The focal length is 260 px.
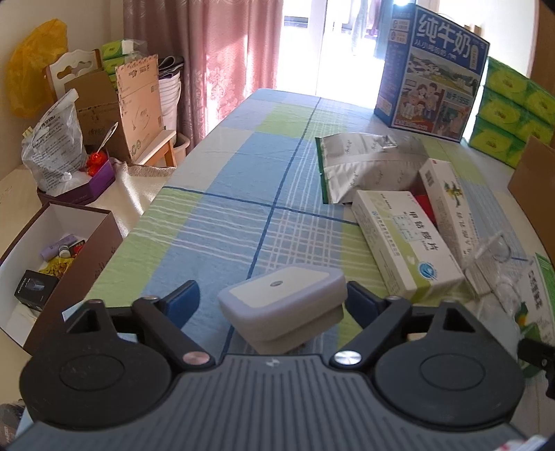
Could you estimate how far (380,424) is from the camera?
0.036m

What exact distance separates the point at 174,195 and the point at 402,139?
27.5cm

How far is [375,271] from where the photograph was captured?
0.210 meters

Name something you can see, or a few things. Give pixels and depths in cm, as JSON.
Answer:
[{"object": "purple tray", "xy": [93, 180], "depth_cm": 64.5}, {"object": "green bird", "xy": [454, 190], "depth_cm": 23.2}, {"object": "white plug adapter", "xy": [283, 305], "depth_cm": 11.3}, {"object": "silver foil pouch", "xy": [367, 162], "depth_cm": 26.4}, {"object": "checked tablecloth", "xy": [239, 215], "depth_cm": 24.9}, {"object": "blue milk carton", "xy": [433, 72], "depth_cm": 38.6}]

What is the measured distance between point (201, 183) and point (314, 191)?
0.128 m

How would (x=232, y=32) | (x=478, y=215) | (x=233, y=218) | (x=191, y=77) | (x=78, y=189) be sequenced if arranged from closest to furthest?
(x=233, y=218) < (x=478, y=215) < (x=78, y=189) < (x=232, y=32) < (x=191, y=77)

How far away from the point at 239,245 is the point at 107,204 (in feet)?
2.113

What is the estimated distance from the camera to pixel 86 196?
2.094ft

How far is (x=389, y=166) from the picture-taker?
0.867ft

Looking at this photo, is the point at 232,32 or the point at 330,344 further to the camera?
the point at 232,32

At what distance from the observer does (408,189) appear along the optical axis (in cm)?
27.8

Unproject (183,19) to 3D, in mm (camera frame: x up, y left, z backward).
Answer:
(1114, 491, -1044)

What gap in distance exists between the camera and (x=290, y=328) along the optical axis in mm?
114

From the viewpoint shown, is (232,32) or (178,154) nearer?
(232,32)

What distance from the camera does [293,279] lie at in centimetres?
13.3

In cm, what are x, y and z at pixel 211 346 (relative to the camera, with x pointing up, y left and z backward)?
(-8.2, 3.9, -15.2)

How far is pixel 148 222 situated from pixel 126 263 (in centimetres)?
5.3

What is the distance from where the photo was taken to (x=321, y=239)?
0.236m
